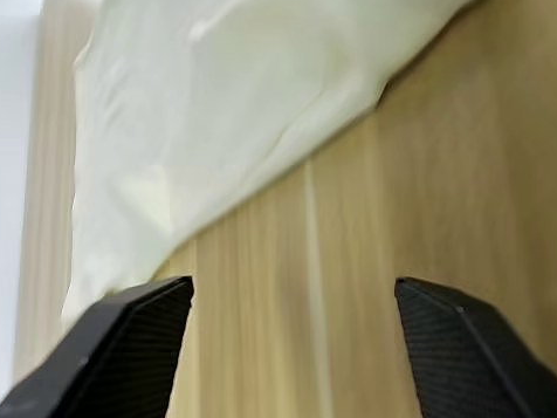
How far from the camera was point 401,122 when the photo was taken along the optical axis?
0.119 metres

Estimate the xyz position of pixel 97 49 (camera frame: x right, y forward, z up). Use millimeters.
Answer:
(-183, 384, 160)

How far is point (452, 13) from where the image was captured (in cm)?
10.8

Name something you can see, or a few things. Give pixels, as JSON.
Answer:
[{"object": "shirt", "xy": [260, 69]}]

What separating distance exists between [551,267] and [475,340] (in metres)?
0.043

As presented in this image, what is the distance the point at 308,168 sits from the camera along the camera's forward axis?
5.86 inches

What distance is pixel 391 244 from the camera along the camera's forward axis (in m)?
0.116

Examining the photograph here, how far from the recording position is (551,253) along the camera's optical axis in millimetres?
86

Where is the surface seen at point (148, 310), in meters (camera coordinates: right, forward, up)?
(-0.026, 0.070, -0.020)

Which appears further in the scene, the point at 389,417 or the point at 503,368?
the point at 389,417

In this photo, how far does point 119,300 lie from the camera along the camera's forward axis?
0.071 meters

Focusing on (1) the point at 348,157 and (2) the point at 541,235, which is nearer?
(2) the point at 541,235

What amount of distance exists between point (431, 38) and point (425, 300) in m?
0.083

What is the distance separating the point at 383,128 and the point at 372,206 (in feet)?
0.089

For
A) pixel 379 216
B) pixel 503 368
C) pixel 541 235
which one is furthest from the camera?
pixel 379 216

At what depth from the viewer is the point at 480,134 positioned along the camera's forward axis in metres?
0.101

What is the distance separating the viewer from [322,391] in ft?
0.410

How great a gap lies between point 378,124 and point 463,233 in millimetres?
48
